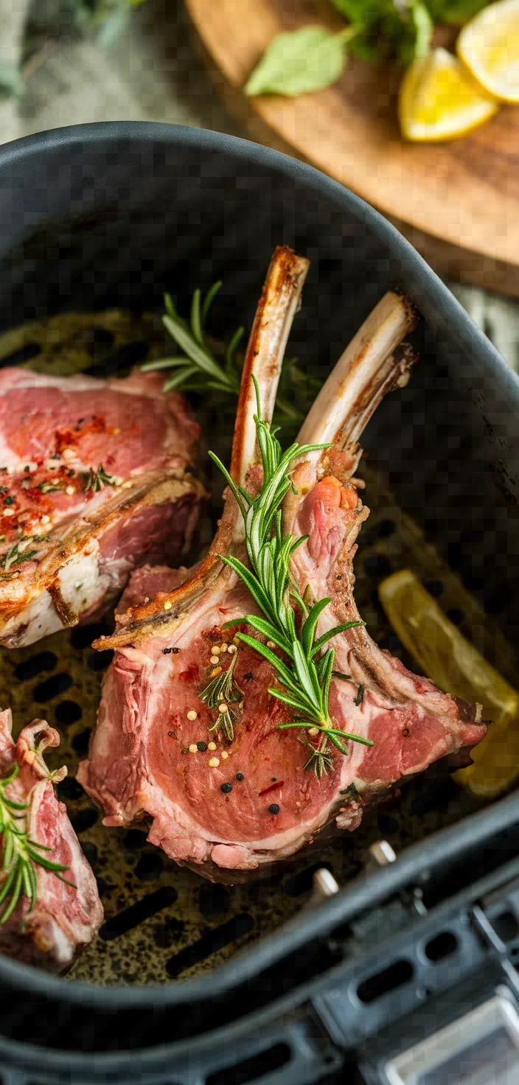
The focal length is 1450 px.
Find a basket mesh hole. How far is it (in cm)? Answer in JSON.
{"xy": [211, 943], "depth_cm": 40.3}
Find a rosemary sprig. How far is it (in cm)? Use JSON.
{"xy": [284, 600], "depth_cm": 38.1}
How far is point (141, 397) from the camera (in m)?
0.435
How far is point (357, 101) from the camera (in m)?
0.508
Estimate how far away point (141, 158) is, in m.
0.400
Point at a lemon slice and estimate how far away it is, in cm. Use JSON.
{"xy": [441, 99], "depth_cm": 48.9}
